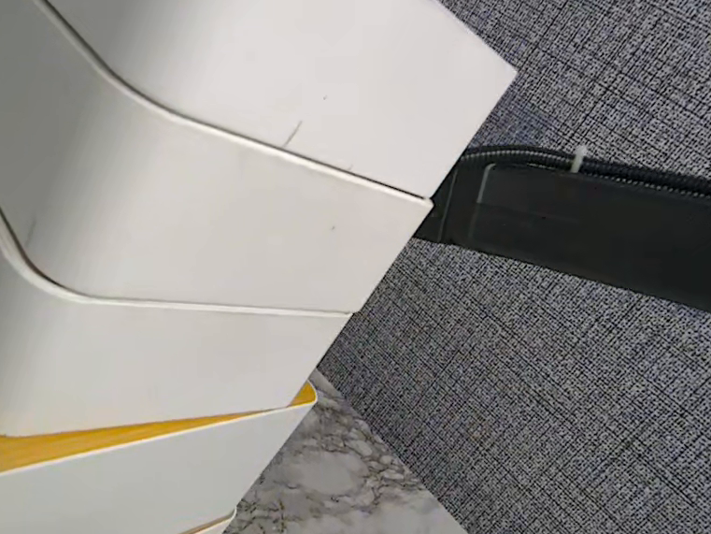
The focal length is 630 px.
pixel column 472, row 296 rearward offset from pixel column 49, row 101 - 626 millimetres
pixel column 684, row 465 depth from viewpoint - 702 millimetres
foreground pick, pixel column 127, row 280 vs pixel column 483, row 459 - Pixel column 127, row 280
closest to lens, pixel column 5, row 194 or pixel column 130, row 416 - Pixel column 5, row 194
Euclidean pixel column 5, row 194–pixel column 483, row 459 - 701 millimetres
